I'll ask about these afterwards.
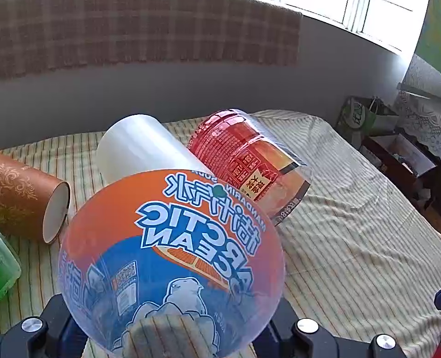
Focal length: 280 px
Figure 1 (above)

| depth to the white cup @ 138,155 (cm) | 20.7 |
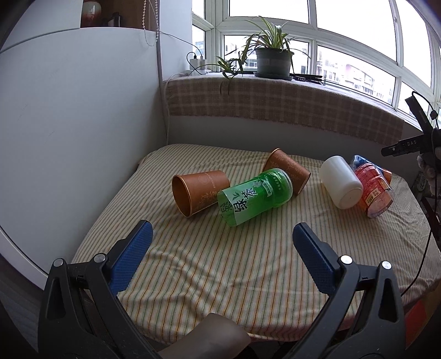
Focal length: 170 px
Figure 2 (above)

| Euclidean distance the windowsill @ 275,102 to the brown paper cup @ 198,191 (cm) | 38.2 |
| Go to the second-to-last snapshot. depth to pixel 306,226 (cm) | 28.3 |
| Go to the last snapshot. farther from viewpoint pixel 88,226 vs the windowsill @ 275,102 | windowsill @ 275,102 |
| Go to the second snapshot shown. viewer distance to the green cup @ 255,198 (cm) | 24.1 |
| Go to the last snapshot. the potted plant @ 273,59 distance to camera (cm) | 46.5 |
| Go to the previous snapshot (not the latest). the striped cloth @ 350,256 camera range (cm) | 26.3 |
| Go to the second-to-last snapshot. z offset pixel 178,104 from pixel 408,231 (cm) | 17.7 |
